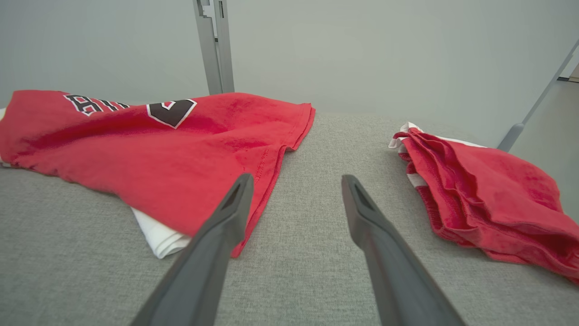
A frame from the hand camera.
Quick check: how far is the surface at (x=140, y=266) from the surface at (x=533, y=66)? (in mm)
993 millimetres
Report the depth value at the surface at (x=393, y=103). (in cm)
About 68.5 centimetres.
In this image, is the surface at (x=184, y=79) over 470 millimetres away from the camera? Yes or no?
yes
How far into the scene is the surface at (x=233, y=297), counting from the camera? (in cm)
14.5 centimetres, roughly.
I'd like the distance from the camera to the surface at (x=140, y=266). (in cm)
Close to 15.5 centimetres.
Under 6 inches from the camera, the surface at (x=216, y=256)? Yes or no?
yes
